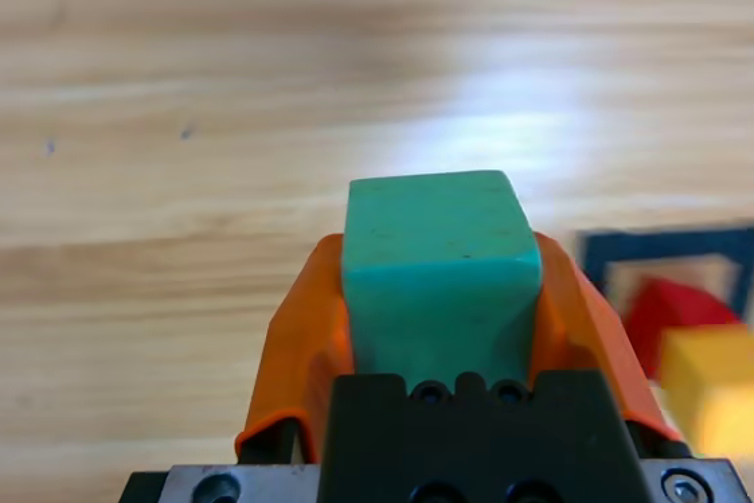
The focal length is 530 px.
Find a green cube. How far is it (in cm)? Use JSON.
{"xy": [438, 264], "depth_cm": 10.3}
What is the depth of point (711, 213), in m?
0.27
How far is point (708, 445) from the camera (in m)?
0.23
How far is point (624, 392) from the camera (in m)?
0.09
